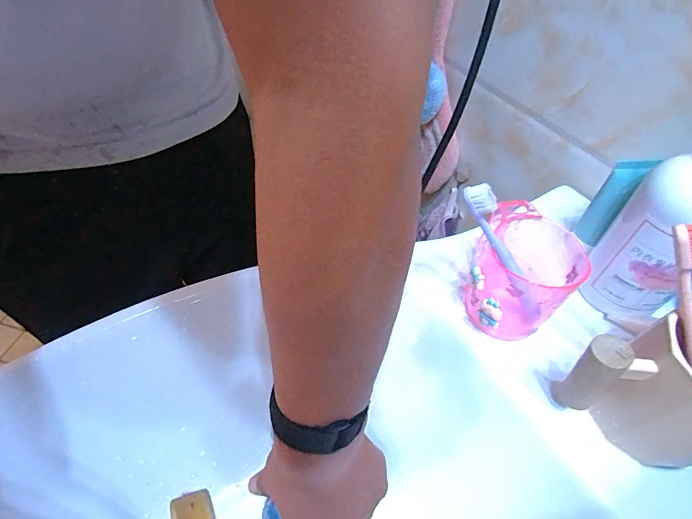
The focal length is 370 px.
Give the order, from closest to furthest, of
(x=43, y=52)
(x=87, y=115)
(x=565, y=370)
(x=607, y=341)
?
1. (x=607, y=341)
2. (x=43, y=52)
3. (x=565, y=370)
4. (x=87, y=115)

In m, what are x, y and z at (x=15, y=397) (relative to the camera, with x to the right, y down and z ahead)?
(-0.281, 0.117, 0.317)

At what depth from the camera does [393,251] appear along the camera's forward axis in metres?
0.168

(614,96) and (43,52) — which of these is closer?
(43,52)

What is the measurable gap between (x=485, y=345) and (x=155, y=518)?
1.140ft

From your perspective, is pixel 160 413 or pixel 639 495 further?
pixel 160 413

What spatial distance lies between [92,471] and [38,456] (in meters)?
0.046

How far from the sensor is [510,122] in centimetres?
48.6

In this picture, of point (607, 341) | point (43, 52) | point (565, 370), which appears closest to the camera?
point (607, 341)

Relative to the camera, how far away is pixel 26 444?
321 mm

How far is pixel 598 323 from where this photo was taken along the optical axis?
33.9 cm

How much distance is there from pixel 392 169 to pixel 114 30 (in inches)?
10.04

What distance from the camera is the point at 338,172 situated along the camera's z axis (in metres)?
0.139

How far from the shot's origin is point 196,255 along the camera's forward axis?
0.503 meters

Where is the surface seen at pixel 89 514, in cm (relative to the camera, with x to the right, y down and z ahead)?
(-23.4, 23.2, 34.0)

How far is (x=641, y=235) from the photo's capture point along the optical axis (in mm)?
277

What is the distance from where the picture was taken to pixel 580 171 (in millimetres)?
426

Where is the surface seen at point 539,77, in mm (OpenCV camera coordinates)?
(221, -208, 426)

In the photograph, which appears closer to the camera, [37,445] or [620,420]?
[620,420]

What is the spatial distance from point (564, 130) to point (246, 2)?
1.350 ft

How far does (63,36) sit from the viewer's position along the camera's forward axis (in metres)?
0.238

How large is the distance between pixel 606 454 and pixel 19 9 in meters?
0.466

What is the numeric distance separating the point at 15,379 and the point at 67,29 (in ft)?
0.921
